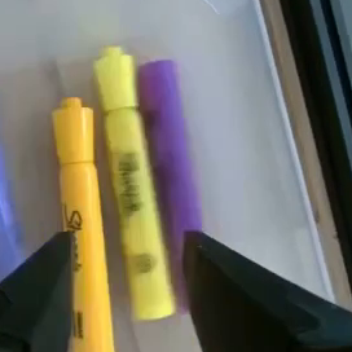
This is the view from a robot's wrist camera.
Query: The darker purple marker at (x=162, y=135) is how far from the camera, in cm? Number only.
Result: 20.2
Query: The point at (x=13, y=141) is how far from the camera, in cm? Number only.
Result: 18.2
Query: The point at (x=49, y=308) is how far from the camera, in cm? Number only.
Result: 6.7
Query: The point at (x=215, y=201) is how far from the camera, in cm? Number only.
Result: 22.5
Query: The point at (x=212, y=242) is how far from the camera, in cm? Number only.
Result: 10.1
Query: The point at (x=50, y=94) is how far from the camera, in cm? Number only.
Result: 19.0
